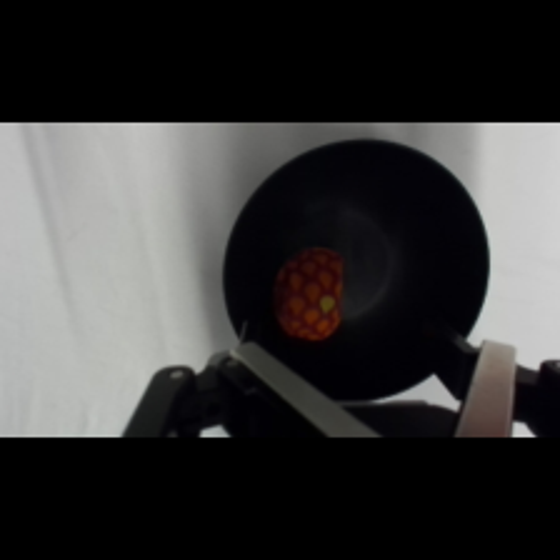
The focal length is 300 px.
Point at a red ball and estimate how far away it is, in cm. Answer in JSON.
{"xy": [308, 296], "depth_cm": 23.7}
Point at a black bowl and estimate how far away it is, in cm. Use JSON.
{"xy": [363, 268], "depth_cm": 25.2}
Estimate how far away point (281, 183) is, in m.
0.193
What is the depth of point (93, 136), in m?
0.224
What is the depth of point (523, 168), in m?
0.245
